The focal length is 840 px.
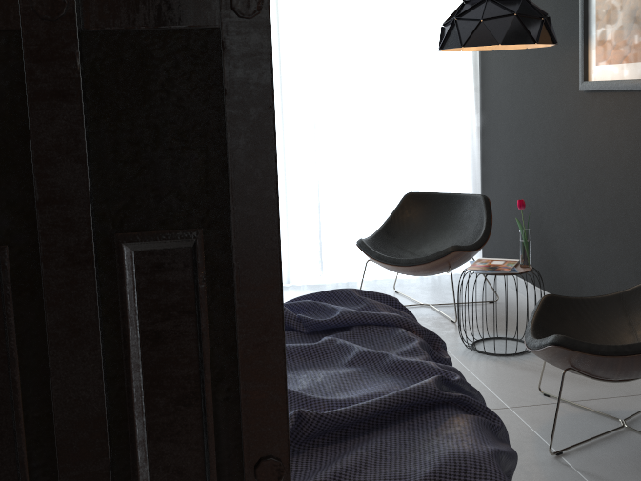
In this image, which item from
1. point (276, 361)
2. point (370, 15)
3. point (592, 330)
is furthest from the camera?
point (370, 15)

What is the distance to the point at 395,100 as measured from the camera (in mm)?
6056

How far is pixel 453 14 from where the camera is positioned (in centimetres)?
424

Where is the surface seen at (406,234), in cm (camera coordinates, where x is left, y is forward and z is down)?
(-57, 561, -4)

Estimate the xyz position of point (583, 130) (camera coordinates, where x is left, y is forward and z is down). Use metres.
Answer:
(-1.45, 4.63, -0.61)

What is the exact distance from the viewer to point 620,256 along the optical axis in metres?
4.34

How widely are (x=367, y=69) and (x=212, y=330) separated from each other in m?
5.59

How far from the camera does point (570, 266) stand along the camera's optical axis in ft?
16.1

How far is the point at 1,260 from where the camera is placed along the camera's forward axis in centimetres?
55

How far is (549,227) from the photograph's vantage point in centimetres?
516

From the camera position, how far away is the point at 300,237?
6119 millimetres

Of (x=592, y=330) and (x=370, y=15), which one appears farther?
(x=370, y=15)

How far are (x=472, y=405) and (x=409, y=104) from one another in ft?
13.2

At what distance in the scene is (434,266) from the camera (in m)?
5.00

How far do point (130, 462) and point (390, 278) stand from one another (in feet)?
18.6

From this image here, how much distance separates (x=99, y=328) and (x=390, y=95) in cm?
563

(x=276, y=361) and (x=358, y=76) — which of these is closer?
(x=276, y=361)

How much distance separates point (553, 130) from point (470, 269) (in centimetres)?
119

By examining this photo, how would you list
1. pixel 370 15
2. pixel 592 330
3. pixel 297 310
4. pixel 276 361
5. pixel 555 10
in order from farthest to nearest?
pixel 370 15 > pixel 555 10 > pixel 592 330 > pixel 297 310 > pixel 276 361

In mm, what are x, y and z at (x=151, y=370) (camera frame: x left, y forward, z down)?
(123, 617, 95)

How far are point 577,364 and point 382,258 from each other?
6.90ft

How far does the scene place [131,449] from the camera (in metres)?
0.61

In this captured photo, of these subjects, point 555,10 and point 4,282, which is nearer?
point 4,282
